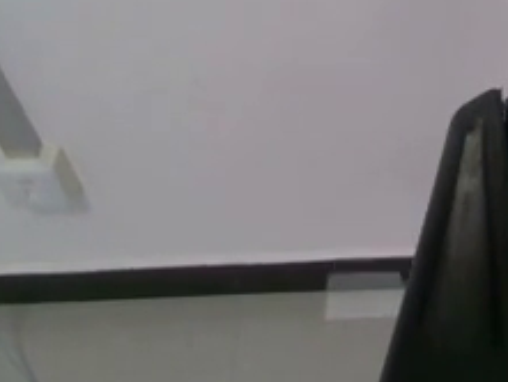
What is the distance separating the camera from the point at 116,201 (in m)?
0.99

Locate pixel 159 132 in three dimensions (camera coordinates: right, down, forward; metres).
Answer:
(-0.098, -0.066, 0.884)

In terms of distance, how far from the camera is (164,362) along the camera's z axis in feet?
3.58

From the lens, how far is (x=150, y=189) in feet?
3.16

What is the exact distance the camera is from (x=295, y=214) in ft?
3.23

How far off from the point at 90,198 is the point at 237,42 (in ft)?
1.05

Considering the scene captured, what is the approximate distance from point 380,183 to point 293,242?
0.17m

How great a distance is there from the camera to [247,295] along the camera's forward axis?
112.4cm

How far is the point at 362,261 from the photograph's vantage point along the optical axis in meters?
1.04

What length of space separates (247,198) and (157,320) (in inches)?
10.29

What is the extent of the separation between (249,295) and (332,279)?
123mm

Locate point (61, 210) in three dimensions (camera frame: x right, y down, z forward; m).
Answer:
(-0.221, 0.021, 0.991)

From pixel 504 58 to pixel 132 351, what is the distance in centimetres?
65.1

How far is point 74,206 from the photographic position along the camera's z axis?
1.00 meters

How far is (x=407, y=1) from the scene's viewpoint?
700mm

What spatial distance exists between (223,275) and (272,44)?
416 millimetres

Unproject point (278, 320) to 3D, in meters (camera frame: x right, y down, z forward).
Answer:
(0.039, 0.180, 1.091)

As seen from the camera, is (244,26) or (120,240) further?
(120,240)

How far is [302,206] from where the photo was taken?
3.169 feet
